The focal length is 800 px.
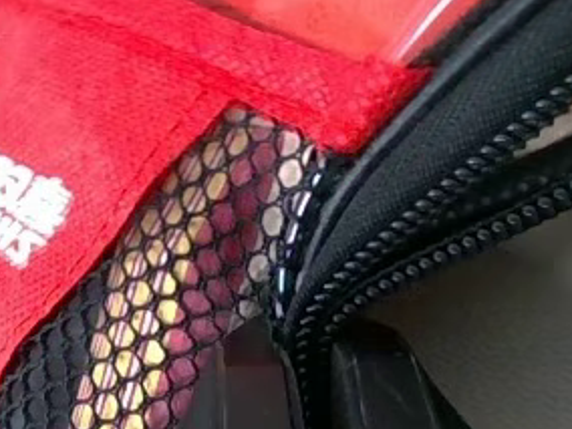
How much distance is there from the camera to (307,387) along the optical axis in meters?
0.08

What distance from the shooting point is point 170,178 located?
10.2cm

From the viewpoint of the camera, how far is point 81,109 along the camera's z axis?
0.12 m

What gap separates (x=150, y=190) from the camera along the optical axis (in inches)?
4.10

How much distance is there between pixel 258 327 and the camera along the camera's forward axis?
86 millimetres

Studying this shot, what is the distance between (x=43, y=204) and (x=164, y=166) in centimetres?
2.8

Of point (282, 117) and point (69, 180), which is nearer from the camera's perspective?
point (282, 117)

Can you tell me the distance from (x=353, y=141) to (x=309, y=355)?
0.02 m

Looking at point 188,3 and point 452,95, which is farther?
point 188,3

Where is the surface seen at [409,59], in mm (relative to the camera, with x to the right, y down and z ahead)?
(12, -15, 82)

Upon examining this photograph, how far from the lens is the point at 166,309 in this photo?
99 mm

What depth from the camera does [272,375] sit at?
0.250 ft

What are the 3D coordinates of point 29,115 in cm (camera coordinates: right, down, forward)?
(-4.1, -1.6, 12.6)

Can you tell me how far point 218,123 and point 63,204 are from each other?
33 mm

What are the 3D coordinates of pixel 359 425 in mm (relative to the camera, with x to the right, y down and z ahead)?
(7, 19, 71)

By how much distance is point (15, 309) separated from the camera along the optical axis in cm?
12.0

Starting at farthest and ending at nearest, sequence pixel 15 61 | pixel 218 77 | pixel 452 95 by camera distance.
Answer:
pixel 15 61
pixel 218 77
pixel 452 95

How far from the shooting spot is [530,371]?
4.13 inches

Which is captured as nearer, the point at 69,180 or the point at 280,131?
the point at 280,131

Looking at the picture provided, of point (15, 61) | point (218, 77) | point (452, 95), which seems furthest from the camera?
point (15, 61)

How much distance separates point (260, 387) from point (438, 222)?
2.4cm

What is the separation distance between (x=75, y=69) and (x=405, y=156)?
0.06 metres
